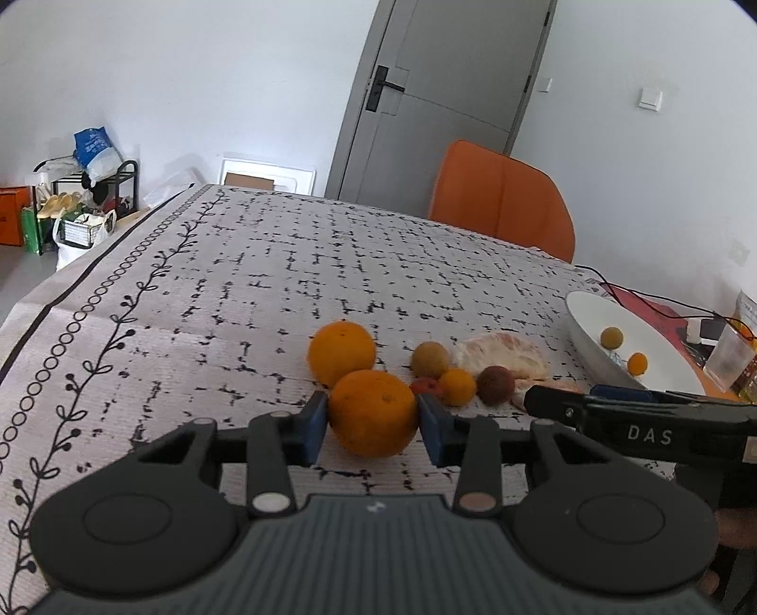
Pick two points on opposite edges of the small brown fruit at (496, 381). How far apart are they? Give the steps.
Real size ≈ 2.6 cm
Opposite edges: (496, 365), (496, 405)
Size in the image = 405 - 365 = 40 px
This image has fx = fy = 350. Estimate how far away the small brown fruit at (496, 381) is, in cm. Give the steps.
Distance = focal length × real size / size in the image = 350 × 2.6 / 40 = 22.8 cm
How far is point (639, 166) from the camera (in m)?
0.87
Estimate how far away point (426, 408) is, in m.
0.13
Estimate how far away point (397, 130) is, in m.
1.53
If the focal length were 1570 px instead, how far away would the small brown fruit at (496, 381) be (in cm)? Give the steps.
Distance = focal length × real size / size in the image = 1570 × 2.6 / 40 = 102.0 cm
